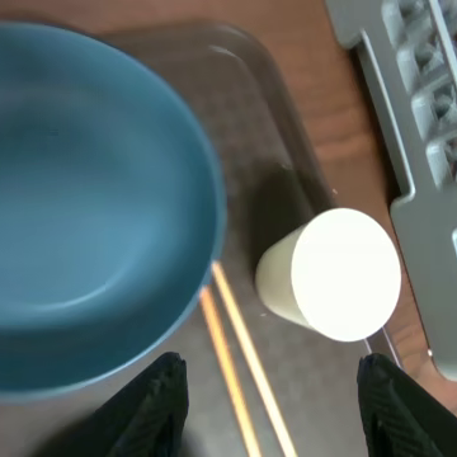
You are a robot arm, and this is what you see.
[INFO] Euclidean distance to the blue plate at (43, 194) from fingertips: 227 mm
